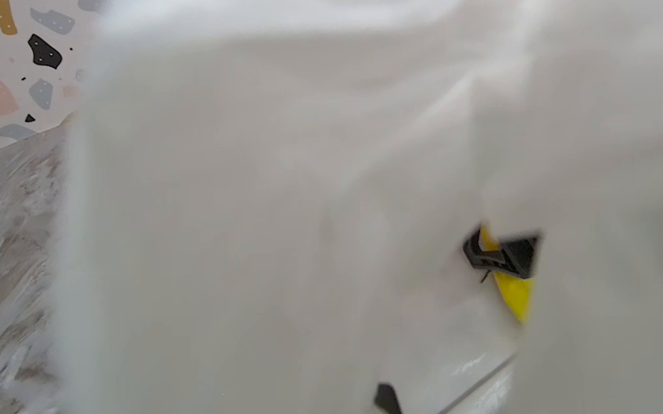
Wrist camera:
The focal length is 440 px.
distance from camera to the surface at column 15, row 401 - 34 centimeters
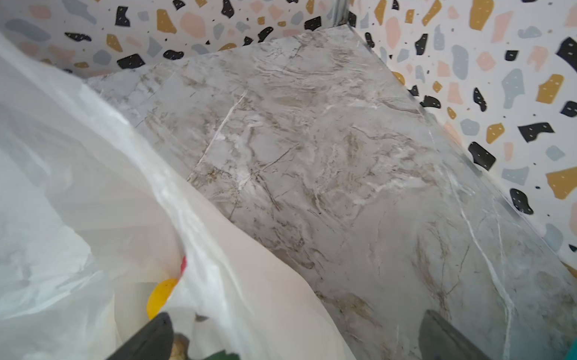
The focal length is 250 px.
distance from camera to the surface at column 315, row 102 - 55 centimeters
